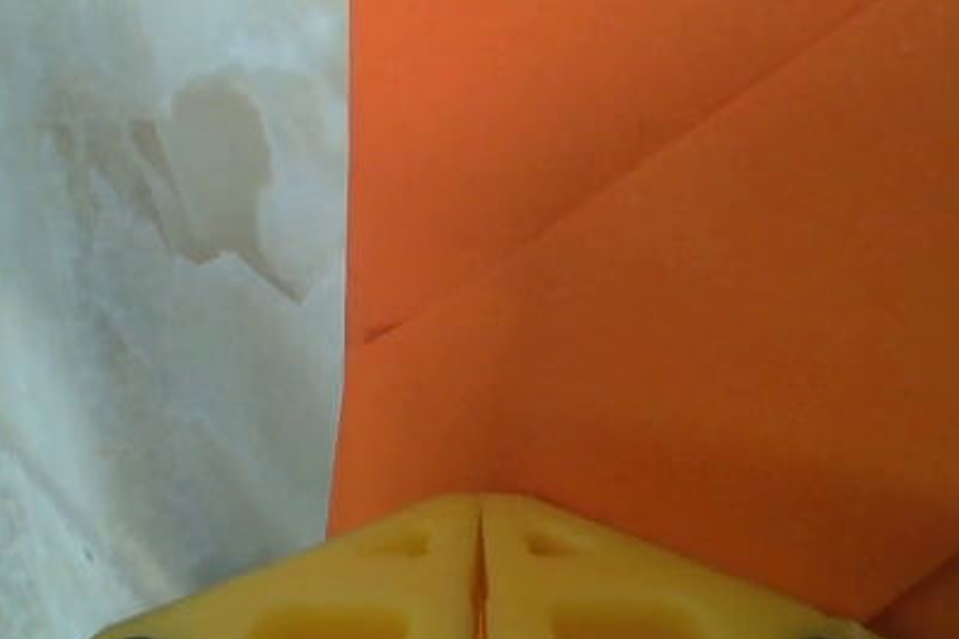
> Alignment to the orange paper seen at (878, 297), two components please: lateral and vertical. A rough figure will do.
0.03 metres to the right, 0.04 metres up
